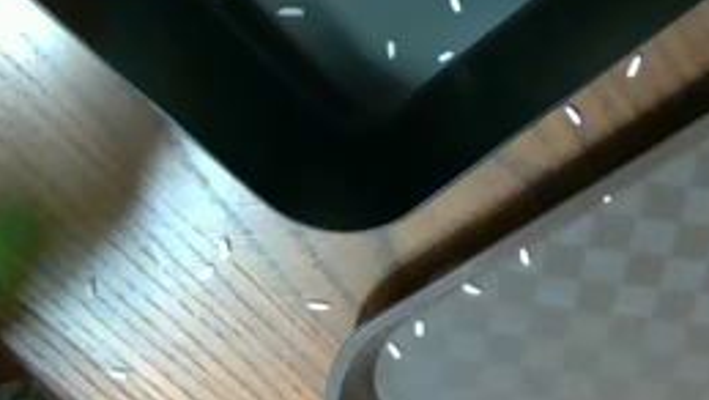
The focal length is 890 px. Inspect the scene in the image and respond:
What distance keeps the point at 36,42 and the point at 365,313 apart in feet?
0.407

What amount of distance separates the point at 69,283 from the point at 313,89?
10.7 cm

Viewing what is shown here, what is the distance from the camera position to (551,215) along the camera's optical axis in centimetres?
25.4

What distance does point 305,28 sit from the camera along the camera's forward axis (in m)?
0.233

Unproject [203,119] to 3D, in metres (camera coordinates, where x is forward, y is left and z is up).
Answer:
(0.213, 0.034, 0.019)

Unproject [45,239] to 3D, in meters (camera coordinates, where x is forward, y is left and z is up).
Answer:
(0.284, 0.091, -0.011)

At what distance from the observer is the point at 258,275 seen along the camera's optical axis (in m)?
0.283

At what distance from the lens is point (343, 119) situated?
24.4cm

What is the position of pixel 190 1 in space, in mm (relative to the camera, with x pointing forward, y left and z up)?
(230, 41, 51)

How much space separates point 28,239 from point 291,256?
0.258 feet

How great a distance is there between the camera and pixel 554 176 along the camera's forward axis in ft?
0.827

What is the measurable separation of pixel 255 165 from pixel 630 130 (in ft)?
0.338

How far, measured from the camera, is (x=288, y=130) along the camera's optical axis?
236 mm

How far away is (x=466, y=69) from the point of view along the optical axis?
0.230 metres

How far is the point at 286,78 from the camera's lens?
0.788 ft

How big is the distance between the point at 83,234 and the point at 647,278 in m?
0.170

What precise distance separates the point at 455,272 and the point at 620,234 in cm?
5.0

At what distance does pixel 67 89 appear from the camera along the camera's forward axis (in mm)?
254
